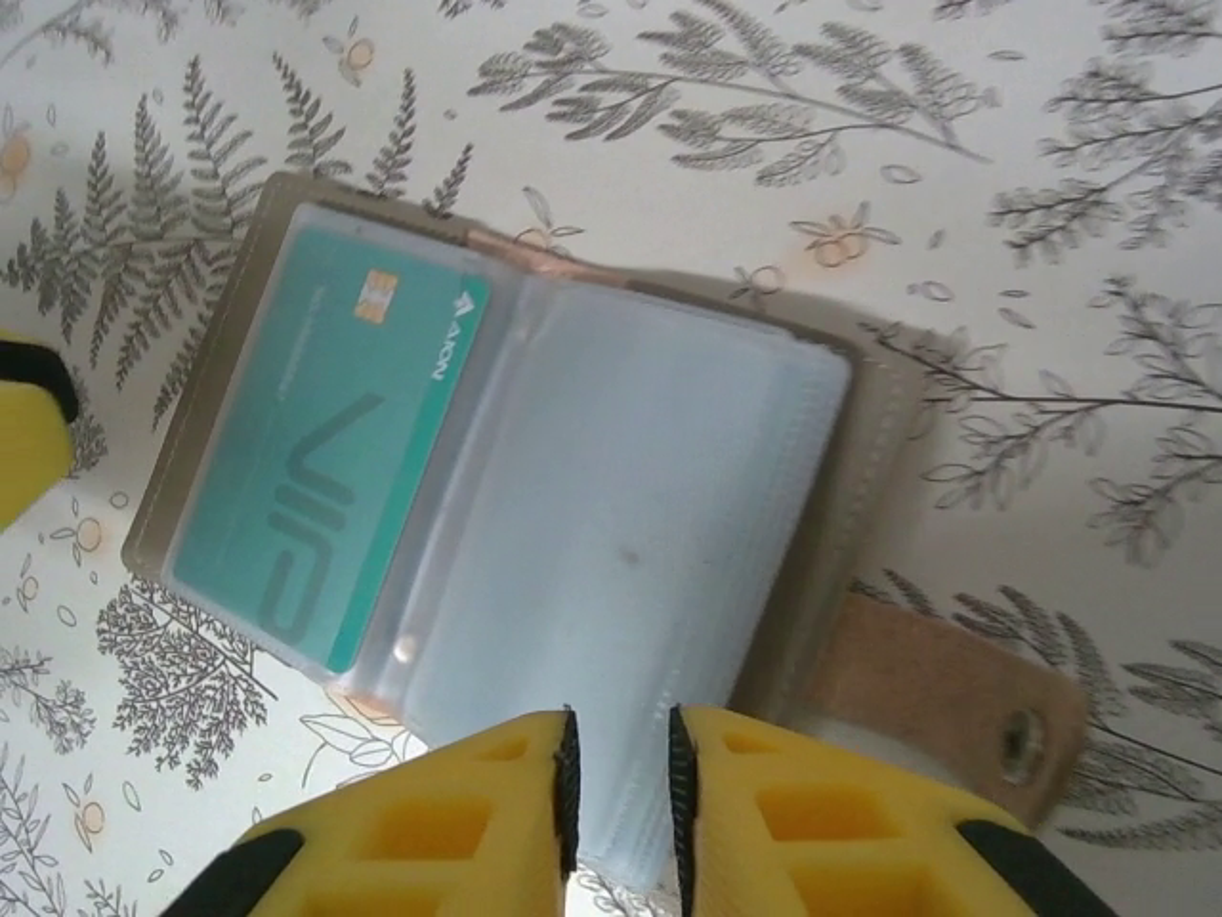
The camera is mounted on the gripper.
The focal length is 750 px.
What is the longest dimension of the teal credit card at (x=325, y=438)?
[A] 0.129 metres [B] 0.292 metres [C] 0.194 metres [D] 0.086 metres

D

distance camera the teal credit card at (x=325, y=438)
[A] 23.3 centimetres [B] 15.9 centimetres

B

